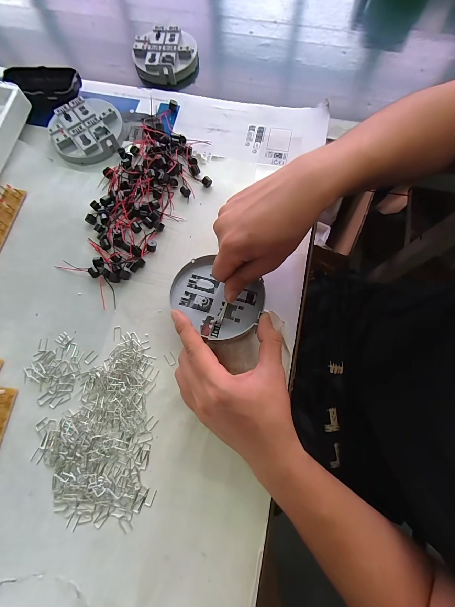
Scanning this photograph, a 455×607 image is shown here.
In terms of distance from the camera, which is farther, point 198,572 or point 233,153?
point 233,153

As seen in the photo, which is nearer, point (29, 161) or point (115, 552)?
point (115, 552)

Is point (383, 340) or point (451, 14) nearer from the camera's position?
point (383, 340)

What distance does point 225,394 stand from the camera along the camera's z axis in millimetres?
209

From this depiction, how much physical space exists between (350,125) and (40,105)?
453 millimetres

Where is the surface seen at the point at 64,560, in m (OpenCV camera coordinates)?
(-0.156, 0.247, 0.240)

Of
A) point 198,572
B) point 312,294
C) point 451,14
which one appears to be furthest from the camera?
point 451,14

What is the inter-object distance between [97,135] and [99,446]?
39.6 centimetres

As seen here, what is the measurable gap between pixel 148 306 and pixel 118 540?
234 mm

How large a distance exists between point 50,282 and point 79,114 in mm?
243

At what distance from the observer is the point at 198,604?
9.02 inches

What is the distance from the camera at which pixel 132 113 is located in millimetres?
374

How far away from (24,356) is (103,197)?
0.217 metres

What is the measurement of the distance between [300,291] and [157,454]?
0.240m

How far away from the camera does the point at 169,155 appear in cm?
34.2

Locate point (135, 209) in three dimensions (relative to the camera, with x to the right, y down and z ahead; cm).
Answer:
(-12.1, -12.4, 32.9)

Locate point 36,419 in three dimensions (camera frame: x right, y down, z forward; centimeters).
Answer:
(-20.8, 12.7, 27.3)

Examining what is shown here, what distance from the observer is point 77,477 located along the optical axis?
0.839 ft

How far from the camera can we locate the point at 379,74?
683 millimetres

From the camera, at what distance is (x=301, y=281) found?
1.002 ft

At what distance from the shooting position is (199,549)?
240 millimetres

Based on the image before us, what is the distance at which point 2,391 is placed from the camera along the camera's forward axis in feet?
0.908

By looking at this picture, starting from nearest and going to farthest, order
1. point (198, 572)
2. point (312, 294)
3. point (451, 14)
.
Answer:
point (198, 572) → point (312, 294) → point (451, 14)
